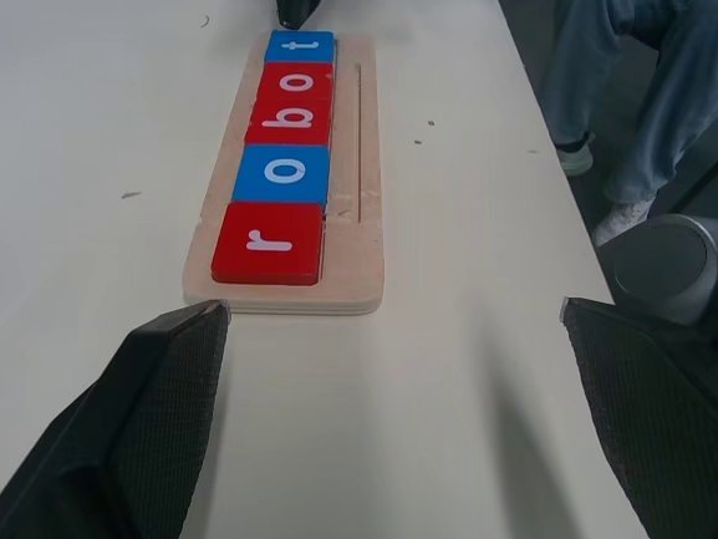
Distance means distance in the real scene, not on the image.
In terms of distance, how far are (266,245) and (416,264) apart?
5.4 cm

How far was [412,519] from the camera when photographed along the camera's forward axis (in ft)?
0.417

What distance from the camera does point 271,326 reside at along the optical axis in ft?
0.536

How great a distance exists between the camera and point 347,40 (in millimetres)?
284

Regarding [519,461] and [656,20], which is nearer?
[519,461]

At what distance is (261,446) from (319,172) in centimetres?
10.6

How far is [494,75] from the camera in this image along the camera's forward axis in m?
0.272

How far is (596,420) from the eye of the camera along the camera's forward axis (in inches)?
3.59

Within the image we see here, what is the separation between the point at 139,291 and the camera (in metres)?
0.172

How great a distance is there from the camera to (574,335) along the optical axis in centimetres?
10.0

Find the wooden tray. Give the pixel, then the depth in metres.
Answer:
(365,219), 0.189 metres

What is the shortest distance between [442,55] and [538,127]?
7.8cm

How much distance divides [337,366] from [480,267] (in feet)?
0.217

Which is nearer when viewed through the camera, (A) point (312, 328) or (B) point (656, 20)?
(A) point (312, 328)

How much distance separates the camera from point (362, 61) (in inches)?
10.59

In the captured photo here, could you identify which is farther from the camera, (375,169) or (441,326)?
(375,169)

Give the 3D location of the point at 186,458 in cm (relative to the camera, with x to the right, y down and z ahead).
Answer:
(-2.7, 3.0, 7.8)

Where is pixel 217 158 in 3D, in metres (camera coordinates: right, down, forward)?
(-0.063, -0.050, 0.220)
